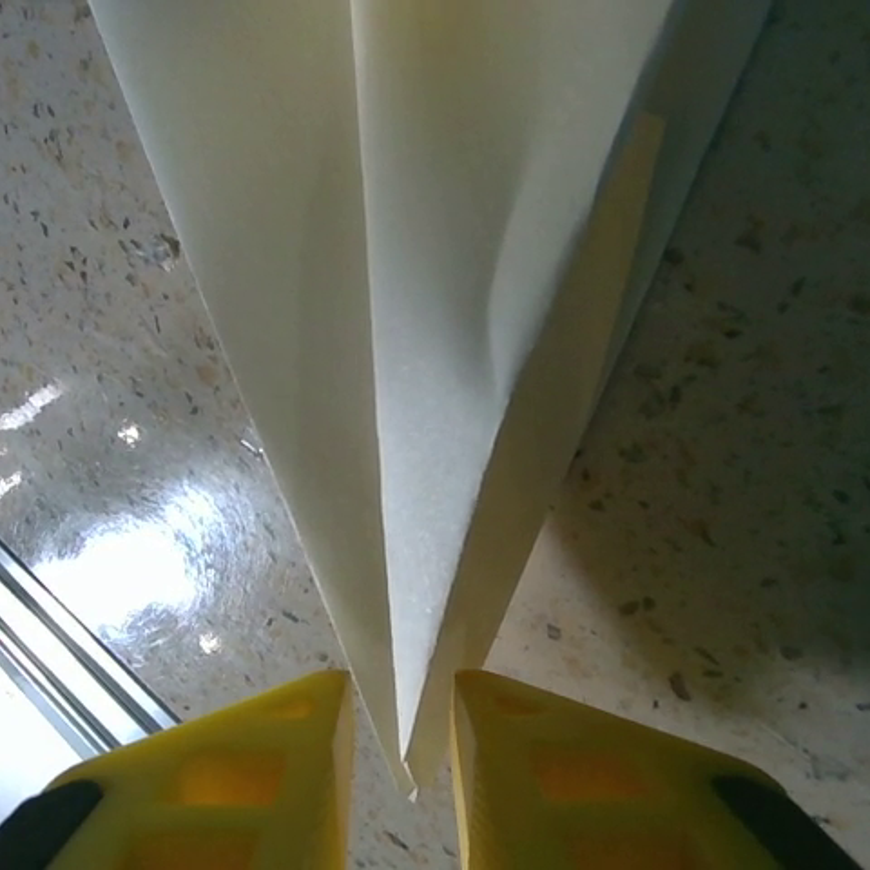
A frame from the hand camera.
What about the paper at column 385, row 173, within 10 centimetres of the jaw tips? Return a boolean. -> True
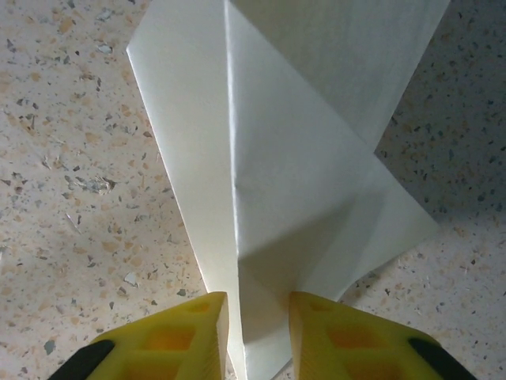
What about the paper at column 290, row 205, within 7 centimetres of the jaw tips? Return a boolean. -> True
